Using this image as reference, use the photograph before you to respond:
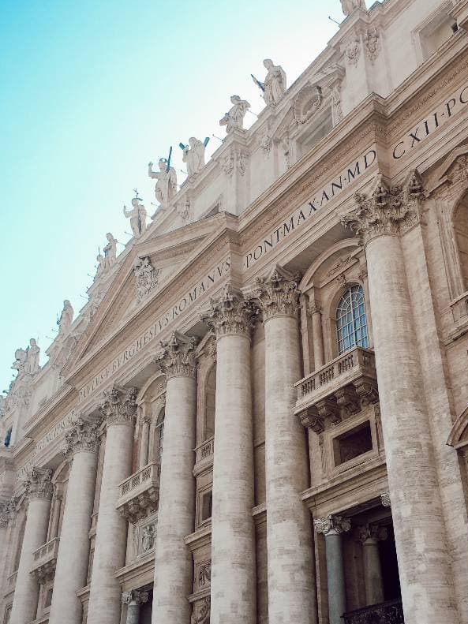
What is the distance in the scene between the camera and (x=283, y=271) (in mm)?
25252

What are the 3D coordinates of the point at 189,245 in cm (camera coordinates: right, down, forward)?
(-166, -244, 3083)

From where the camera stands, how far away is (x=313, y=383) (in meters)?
22.5

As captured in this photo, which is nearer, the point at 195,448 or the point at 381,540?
the point at 381,540

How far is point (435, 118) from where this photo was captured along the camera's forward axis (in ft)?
71.5

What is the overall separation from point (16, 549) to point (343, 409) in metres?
26.8

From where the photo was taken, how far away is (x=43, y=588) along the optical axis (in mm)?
36501

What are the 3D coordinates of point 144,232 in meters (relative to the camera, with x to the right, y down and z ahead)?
(-4.05, -3.62, 37.94)

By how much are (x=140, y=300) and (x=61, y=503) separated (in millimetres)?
11682

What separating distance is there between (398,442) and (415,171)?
7318 millimetres

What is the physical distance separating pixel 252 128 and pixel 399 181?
10200 millimetres

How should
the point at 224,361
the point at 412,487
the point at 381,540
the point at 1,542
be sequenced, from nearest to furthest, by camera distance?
the point at 412,487
the point at 381,540
the point at 224,361
the point at 1,542

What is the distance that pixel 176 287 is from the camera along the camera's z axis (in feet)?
100.0

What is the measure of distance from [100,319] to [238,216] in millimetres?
10580

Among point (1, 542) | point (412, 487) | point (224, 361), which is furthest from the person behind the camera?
point (1, 542)

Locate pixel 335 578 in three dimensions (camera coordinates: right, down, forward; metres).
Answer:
(2.43, 6.42, 20.12)

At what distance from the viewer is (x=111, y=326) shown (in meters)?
35.9

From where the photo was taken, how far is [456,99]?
69.6 feet

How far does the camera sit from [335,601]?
19.8m

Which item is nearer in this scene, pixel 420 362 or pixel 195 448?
pixel 420 362

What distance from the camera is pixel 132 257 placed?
34.3m

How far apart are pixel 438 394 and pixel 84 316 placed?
2733 cm
